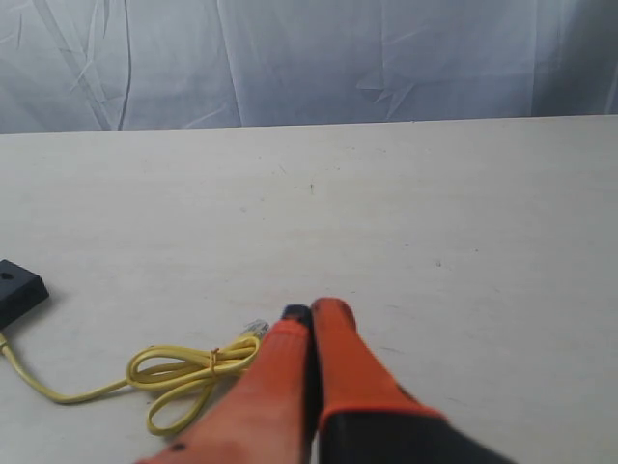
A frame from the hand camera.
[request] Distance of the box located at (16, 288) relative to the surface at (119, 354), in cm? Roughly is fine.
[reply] 11 cm
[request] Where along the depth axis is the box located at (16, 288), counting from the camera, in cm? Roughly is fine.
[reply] 40 cm
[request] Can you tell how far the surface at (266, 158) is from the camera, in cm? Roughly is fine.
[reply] 61 cm
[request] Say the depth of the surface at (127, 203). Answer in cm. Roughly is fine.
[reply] 55 cm
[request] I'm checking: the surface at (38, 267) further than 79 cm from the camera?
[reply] No
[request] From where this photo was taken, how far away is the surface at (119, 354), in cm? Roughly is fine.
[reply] 36 cm
